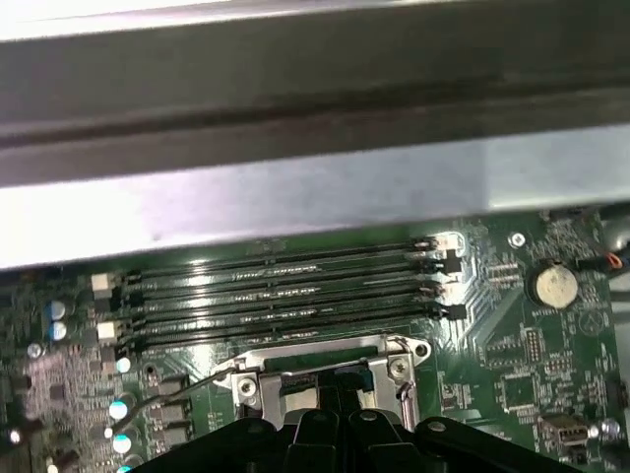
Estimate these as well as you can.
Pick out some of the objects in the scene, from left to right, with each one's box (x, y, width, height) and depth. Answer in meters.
green motherboard: [0, 212, 626, 261]; 0.185 m
cylindrical capacitor: [9, 419, 35, 25]; 0.167 m
cylindrical capacitor: [43, 298, 31, 23]; 0.170 m
cylindrical capacitor: [48, 321, 20, 21]; 0.170 m
cylindrical capacitor: [108, 392, 28, 29]; 0.170 m
cylindrical capacitor: [112, 426, 28, 28]; 0.169 m
cylindrical capacitor: [116, 357, 16, 16]; 0.170 m
cylindrical capacitor: [600, 419, 21, 18]; 0.185 m

